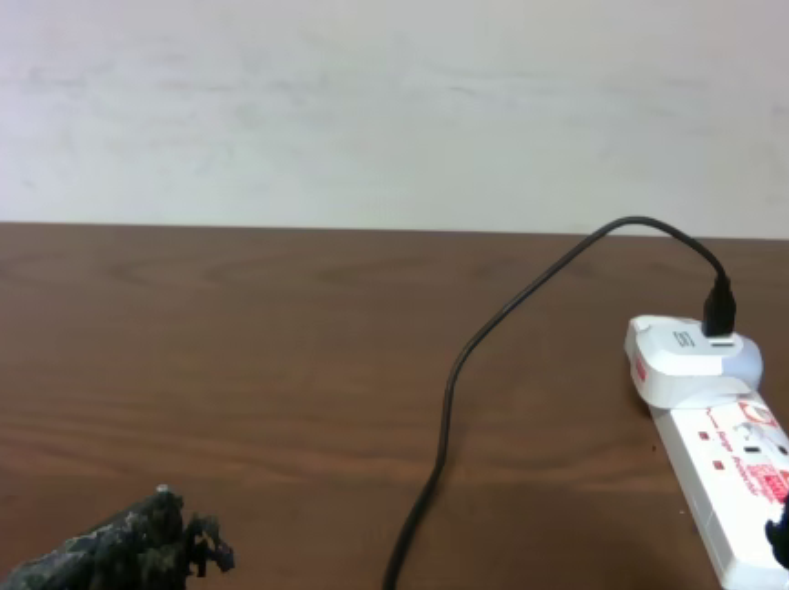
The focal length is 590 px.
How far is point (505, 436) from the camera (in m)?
0.359
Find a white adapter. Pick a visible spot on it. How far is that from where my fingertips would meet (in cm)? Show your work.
Where the fingertips would meet: pixel (466, 541), depth ≈ 9.5 cm
White adapter: pixel (735, 456), depth ≈ 31.1 cm
Forward = object depth - fingertip depth = 31.1 - 9.5 = 21.6 cm
Right of the fingertips ≈ 14.1 cm
Down from the fingertips ≈ 3.5 cm
Distance = sqrt(forward^2 + right^2 + down^2) = sqrt(21.6^2 + 14.1^2 + 3.5^2) = 26.0 cm
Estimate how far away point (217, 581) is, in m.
0.273
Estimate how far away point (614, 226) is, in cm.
60.5
